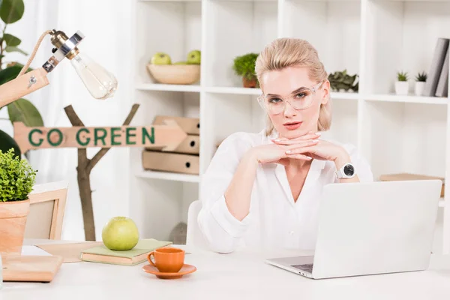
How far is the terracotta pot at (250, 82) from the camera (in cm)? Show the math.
Endpoints: (242, 82), (257, 84)
Actual size ≈ 7.9 cm
Size in pixels = √((257 - 242)² + (84 - 82)²) = 15 px
Focal length ≈ 720 px
Depth = focal length × actual size / size in pixels = 720 × 7.9 / 15 = 379.2 cm
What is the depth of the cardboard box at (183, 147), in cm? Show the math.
Endpoints: (145, 148), (199, 153)
Actual size ≈ 29.3 cm
Size in pixels = √((199 - 145)² + (153 - 148)²) = 54 px
Depth = focal length × actual size / size in pixels = 720 × 29.3 / 54 = 390.7 cm
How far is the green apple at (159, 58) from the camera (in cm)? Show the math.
Endpoints: (150, 59), (171, 59)
Actual size ≈ 11.2 cm
Size in pixels = 171 - 150 = 21 px
Depth = focal length × actual size / size in pixels = 720 × 11.2 / 21 = 384.0 cm
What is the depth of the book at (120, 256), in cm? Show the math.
Endpoints: (80, 258), (171, 244)
Actual size ≈ 23.9 cm
Size in pixels = √((171 - 80)² + (258 - 244)²) = 92 px
Depth = focal length × actual size / size in pixels = 720 × 23.9 / 92 = 187.0 cm
